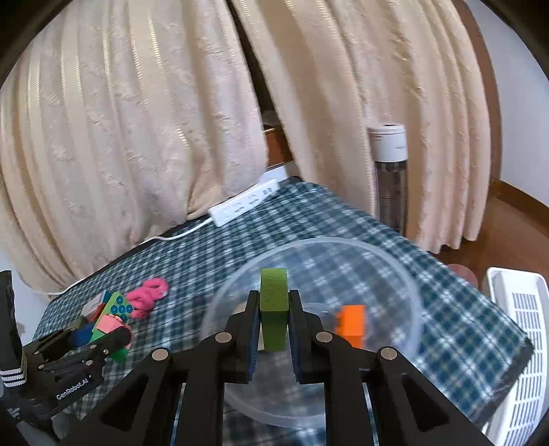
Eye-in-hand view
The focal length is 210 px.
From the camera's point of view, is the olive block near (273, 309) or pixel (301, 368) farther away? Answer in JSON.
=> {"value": "olive block near (273, 309)"}
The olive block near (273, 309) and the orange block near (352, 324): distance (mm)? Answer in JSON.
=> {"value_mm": 96}
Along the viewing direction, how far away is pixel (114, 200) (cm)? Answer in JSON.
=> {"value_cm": 47.4}
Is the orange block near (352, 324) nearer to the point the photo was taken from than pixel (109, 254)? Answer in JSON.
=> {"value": true}
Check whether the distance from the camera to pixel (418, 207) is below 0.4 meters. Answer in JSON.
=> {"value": false}
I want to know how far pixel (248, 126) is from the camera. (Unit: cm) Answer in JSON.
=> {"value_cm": 41.9}
